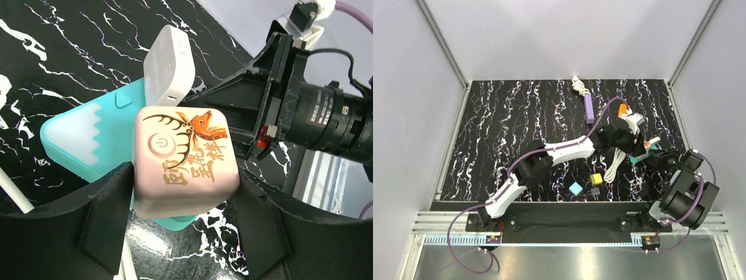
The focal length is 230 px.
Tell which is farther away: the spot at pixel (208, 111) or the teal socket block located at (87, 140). the teal socket block located at (87, 140)
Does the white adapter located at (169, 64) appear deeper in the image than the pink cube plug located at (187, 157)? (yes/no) yes
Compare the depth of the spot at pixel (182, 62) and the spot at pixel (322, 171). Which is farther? That would be the spot at pixel (322, 171).
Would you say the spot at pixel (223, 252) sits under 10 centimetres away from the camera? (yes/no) no
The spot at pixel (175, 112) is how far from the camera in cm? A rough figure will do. Approximately 13 centimetres.
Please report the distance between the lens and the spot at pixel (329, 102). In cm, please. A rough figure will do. I'd estimate 19 centimetres.
